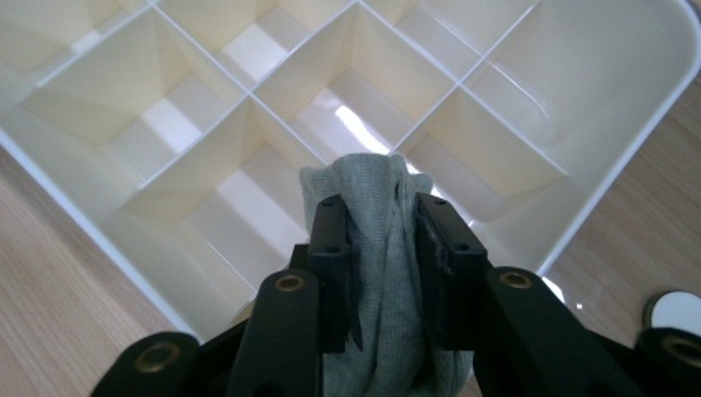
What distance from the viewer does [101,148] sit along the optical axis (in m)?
0.177

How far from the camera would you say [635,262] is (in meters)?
0.187

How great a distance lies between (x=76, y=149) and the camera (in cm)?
15.9

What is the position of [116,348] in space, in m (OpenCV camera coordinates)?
(-0.105, 0.068, 0.161)

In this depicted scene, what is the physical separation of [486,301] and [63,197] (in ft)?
0.359

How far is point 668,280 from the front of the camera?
0.609 ft

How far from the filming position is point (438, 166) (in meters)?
0.189

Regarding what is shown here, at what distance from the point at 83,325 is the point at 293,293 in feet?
0.507

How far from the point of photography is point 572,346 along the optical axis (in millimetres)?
51

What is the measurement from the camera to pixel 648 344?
0.055 metres

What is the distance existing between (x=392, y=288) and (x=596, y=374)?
0.145ft

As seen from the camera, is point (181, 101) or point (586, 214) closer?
point (586, 214)

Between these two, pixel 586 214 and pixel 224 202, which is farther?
pixel 224 202

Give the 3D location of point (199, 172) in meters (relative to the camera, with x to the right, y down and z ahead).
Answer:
(-0.064, -0.011, 0.153)

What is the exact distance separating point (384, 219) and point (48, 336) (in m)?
0.171

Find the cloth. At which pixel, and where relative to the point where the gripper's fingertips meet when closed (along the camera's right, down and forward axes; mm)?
[381,248], offset (-1, 5, -27)

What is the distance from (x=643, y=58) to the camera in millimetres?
143
